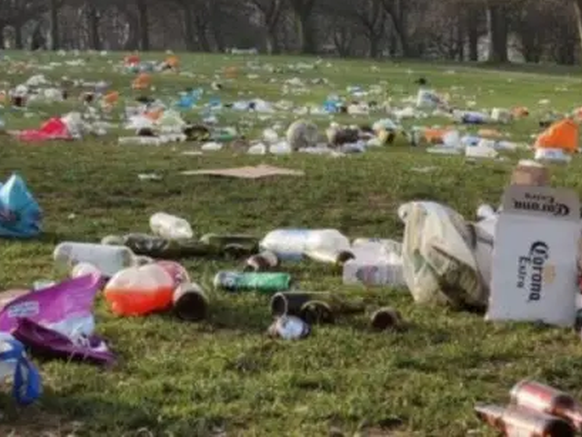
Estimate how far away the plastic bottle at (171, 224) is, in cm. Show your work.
Opposite edges: (148, 221), (194, 233)
True span ~ 31.4 cm
Span in pixels = sqrt((194 - 148)**2 + (233 - 221)**2) = 48 px
Focal length ~ 1170 px
Distance from the camera = focal length * true span / span in pixels = 1170 * 31.4 / 48 = 765.4 cm
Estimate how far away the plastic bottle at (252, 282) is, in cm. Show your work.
Opposite edges: (213, 280), (291, 282)
True span ~ 38.9 cm
Span in pixels = sqrt((291 - 213)**2 + (282 - 280)**2) = 78 px
Distance from the camera = focal length * true span / span in pixels = 1170 * 38.9 / 78 = 583.5 cm
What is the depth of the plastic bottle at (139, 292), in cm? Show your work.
Opposite edges: (103, 290), (174, 290)
True span ~ 32.4 cm
Span in pixels = 174 - 103 = 71 px
Distance from the camera = focal length * true span / span in pixels = 1170 * 32.4 / 71 = 533.9 cm
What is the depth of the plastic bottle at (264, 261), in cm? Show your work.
Opposite edges: (244, 263), (279, 260)
True span ~ 19.5 cm
Span in pixels = sqrt((279 - 244)**2 + (263 - 260)**2) = 35 px
Distance from the camera = focal length * true span / span in pixels = 1170 * 19.5 / 35 = 651.9 cm
